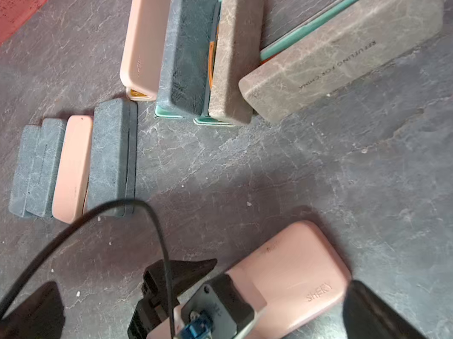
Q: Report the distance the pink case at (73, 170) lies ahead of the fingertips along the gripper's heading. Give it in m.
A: 0.331
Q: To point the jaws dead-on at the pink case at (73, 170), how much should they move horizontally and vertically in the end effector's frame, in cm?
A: left by 21.0, then down by 16.3
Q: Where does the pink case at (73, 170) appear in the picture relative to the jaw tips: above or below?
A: above
